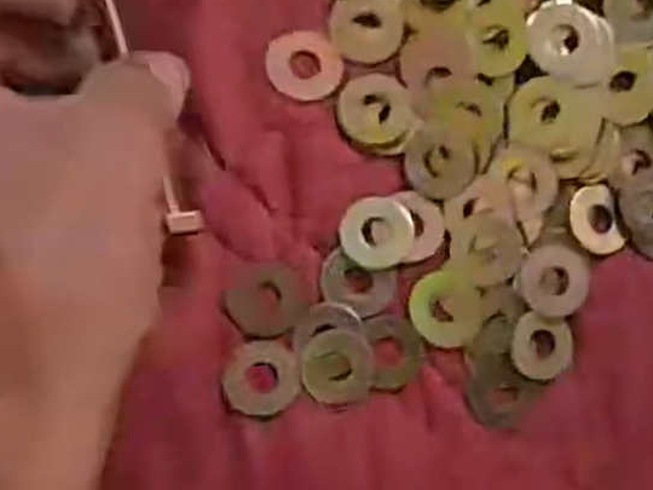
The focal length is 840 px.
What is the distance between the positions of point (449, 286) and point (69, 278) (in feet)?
0.396

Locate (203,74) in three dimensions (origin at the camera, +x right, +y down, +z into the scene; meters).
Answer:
(-0.036, -0.054, 0.299)

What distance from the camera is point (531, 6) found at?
0.950ft

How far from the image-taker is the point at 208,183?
0.294 meters

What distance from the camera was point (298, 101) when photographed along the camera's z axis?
11.82 inches

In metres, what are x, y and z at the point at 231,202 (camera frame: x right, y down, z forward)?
(-0.028, -0.013, 0.294)

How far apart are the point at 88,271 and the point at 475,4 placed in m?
0.159

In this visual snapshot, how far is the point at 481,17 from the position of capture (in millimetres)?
295

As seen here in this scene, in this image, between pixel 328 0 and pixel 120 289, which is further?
pixel 328 0

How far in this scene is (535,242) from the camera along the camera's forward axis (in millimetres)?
284

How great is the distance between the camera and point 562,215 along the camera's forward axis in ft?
0.930

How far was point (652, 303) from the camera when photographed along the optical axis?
28.1 centimetres

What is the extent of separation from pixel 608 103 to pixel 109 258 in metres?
0.166

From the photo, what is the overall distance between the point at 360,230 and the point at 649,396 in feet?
0.383

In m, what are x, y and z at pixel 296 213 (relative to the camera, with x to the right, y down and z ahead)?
(-0.008, -0.010, 0.296)

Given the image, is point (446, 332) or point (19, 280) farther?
point (446, 332)

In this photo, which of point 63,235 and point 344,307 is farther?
point 344,307

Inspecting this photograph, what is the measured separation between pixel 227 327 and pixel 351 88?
9.0cm

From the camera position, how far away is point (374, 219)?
290 mm

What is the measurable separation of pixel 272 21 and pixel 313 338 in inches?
4.21

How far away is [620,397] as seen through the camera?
0.922 feet
